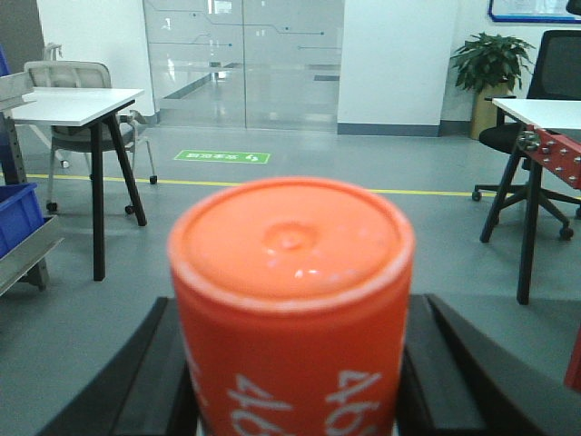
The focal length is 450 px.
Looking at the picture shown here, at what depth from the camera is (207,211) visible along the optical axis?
0.087m

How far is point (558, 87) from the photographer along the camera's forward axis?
273.9 cm

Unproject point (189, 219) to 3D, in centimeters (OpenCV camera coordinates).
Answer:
(-2.0, 0.4, 9.0)

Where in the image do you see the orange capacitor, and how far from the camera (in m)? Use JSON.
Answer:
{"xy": [290, 263], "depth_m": 0.074}

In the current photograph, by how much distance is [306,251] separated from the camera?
0.077m

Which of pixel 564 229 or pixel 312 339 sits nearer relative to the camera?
pixel 312 339

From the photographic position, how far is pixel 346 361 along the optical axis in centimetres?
7.2

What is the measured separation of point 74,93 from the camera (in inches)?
87.42

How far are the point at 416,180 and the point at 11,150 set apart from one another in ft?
8.314

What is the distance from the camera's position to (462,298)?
1935 mm

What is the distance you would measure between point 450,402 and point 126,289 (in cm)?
206.3

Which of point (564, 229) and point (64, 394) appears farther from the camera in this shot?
point (564, 229)

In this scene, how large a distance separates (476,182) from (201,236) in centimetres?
347.6

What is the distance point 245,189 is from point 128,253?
2301 mm

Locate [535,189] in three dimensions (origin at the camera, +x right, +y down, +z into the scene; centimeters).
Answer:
(99.5, -4.9, 184.6)

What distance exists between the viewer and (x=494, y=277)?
6.877 ft

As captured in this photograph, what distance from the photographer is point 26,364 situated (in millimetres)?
1549

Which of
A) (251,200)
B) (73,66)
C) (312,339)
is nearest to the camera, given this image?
(312,339)
